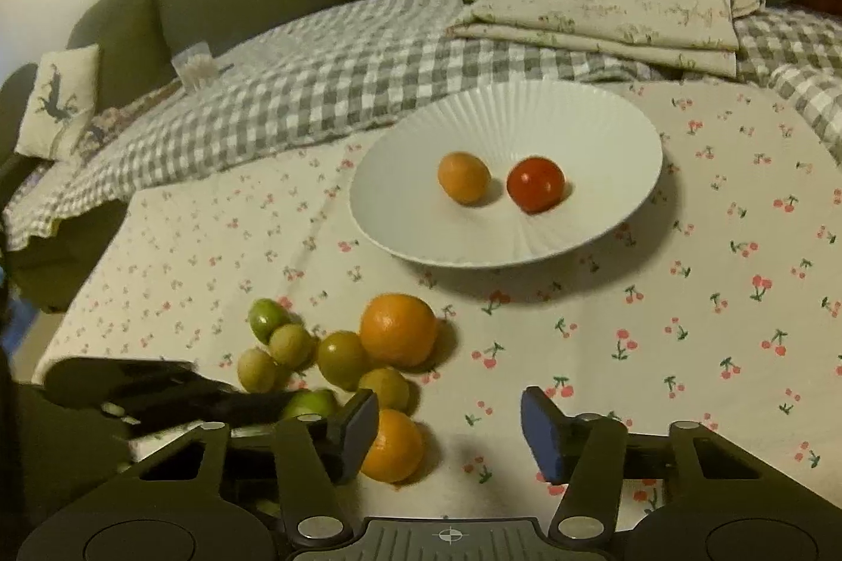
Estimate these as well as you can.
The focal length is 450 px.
Q1. Give me the width of the pale orange fruit @ 465,177, please. Report lengths in inches.
A1. My estimate is 1.5 inches.

Q2. The cherry-print cloth @ 720,332 vs the round red tomato @ 535,184, which is nearer the lens?
A2. The cherry-print cloth is nearer.

Q3. Could you tell me how far apart the white ribbed plate @ 600,118 and the small round orange citrus @ 393,446 really are, in inches?
A3. They're about 10.4 inches apart.

Q4. Does the width of the bigger round orange @ 399,330 exceed 0.8 inches? Reply YES or NO.
A4. YES

